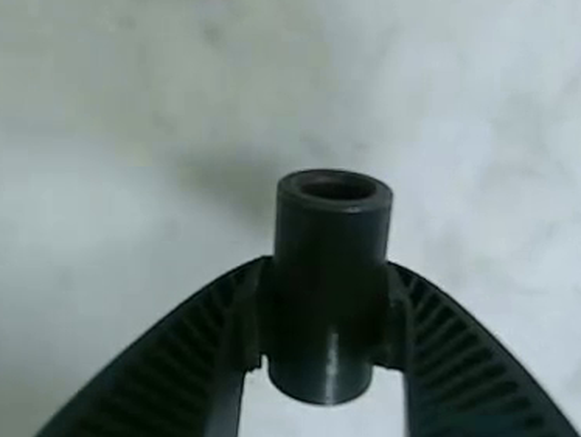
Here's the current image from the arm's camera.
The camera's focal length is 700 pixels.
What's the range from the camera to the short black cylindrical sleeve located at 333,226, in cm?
11.2
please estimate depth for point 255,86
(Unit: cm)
13.2
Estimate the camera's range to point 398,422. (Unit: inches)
6.2
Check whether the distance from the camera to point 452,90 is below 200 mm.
yes
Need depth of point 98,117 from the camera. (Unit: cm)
13.6
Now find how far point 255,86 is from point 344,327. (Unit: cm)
4.8
